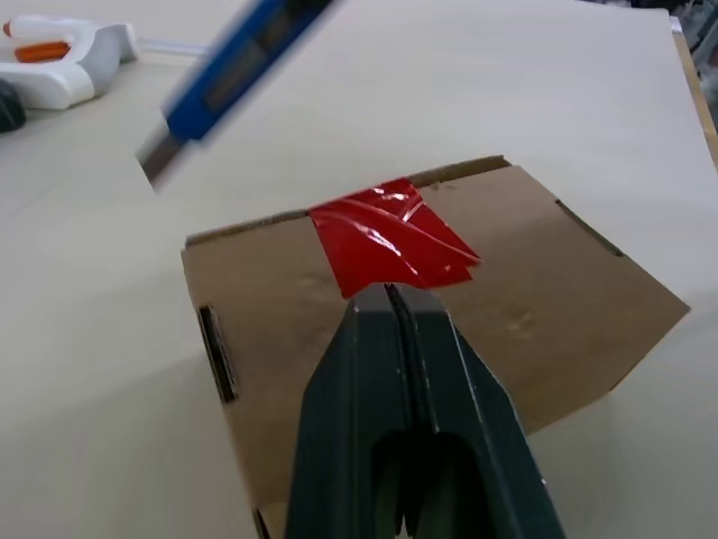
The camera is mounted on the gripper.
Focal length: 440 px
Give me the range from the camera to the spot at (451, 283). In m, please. 0.129 metres or so.
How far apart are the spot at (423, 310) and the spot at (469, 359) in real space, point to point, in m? That's roughly 0.012 metres.
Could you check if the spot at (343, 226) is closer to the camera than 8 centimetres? no
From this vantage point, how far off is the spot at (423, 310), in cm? Roughly 7.5 centimetres.
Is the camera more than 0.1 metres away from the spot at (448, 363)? no
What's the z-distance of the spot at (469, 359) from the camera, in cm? 6.6 centimetres or so.
